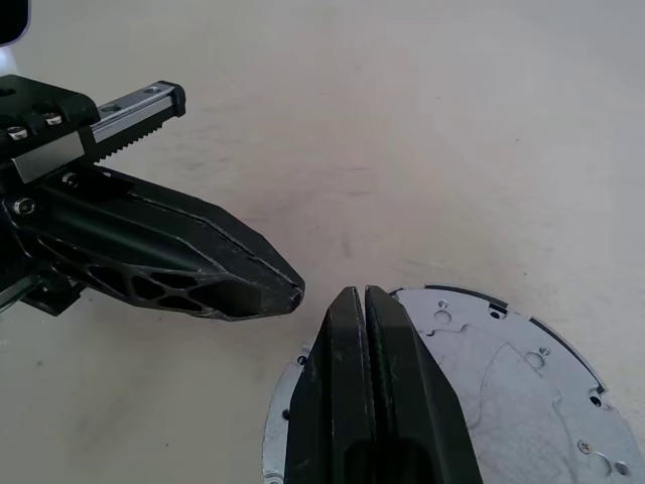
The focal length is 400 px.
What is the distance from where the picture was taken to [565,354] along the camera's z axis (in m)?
0.108

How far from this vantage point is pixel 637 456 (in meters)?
0.092

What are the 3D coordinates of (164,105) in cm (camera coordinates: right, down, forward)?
(-5.6, -5.1, 14.6)

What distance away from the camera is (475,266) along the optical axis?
17.7 centimetres

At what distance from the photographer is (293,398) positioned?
6.8cm

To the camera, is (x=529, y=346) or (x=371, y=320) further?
(x=529, y=346)

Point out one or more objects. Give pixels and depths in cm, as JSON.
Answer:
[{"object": "lid", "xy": [524, 378], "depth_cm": 10.3}]

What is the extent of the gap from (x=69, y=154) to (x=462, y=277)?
0.153 metres

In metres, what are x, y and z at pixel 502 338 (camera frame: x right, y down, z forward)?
(0.053, 0.027, 0.112)

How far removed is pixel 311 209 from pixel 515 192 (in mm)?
109

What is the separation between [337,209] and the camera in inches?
8.15

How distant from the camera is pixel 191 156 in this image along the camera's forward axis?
24.6cm

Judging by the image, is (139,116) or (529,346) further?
(139,116)

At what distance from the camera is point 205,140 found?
0.259 metres

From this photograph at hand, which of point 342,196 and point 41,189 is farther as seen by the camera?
point 342,196

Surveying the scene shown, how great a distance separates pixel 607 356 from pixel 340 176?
147 millimetres

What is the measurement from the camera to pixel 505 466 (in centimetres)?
9.3
